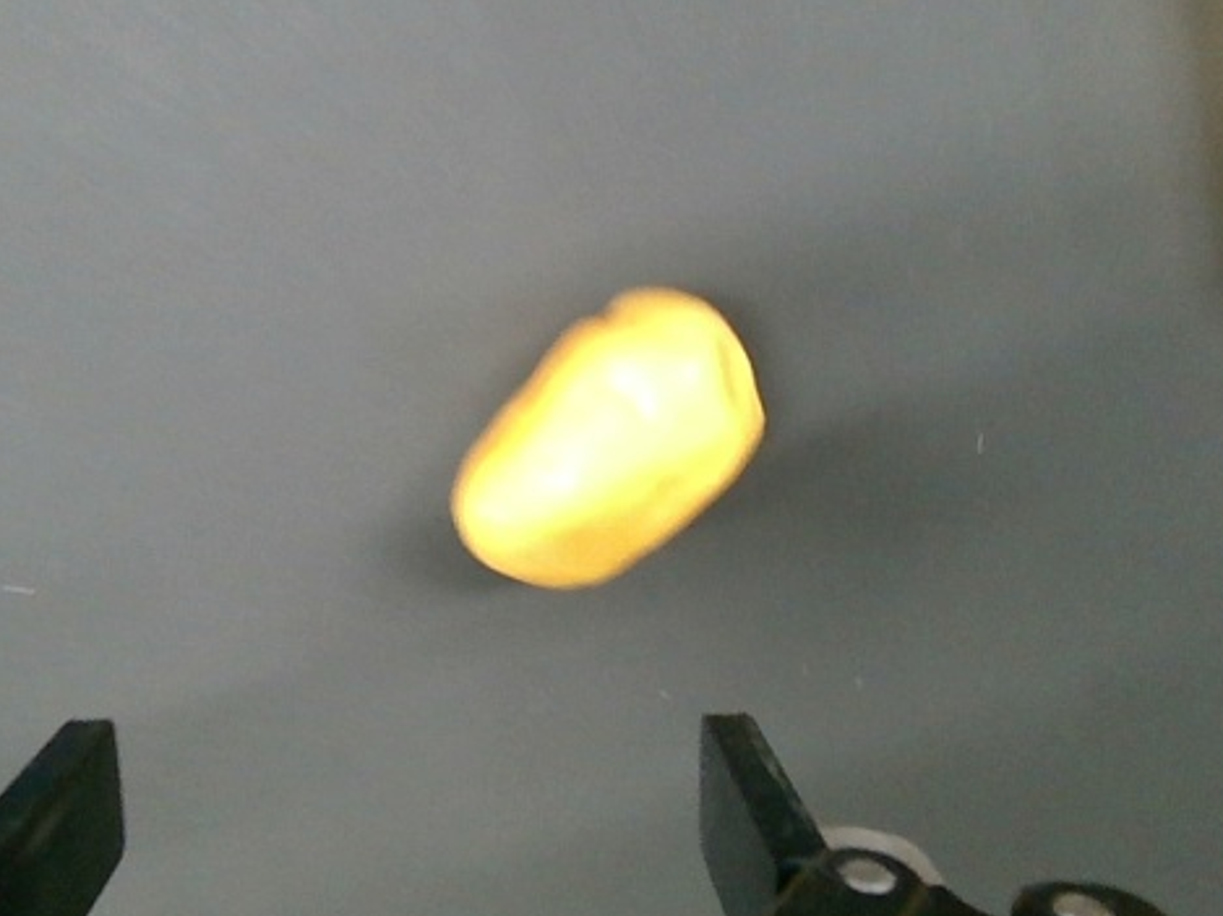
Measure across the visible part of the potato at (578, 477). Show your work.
Real size ≈ 9.4 cm
Edge pixels: (488, 568), (729, 326)
Apparent size = √((729 - 488)² + (568 - 326)²) = 342 px
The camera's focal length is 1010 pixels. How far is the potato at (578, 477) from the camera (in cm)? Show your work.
Depth = focal length × real size / apparent size = 1010 × 9.4 / 342 = 27.8 cm
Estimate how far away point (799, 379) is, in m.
0.308
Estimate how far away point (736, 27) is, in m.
0.280
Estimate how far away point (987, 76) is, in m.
0.283
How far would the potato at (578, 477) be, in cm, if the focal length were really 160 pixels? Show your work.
Depth = focal length × real size / apparent size = 160 × 9.4 / 342 = 4.4 cm
